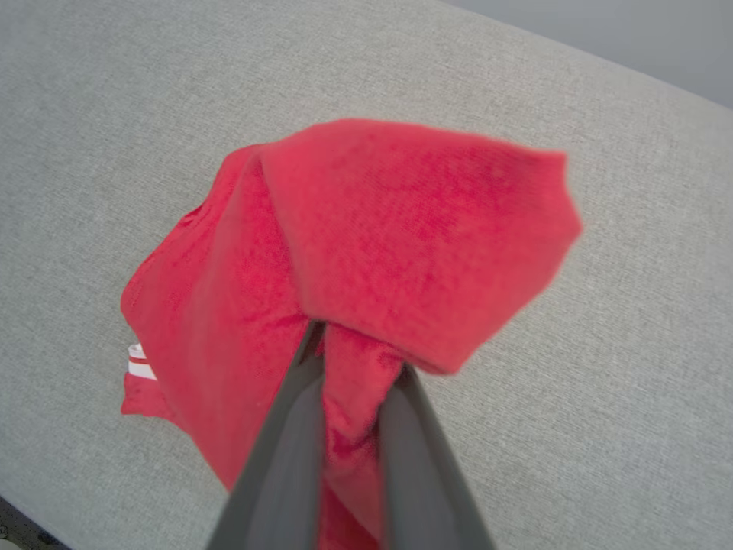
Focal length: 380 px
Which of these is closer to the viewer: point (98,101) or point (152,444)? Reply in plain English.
Point (152,444) is nearer.
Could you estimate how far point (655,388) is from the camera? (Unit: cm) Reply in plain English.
Its depth is about 23.2 cm.
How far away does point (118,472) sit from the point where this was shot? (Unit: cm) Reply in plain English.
About 20.8 cm from the camera.
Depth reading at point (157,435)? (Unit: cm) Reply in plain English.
21.2 cm, roughly.
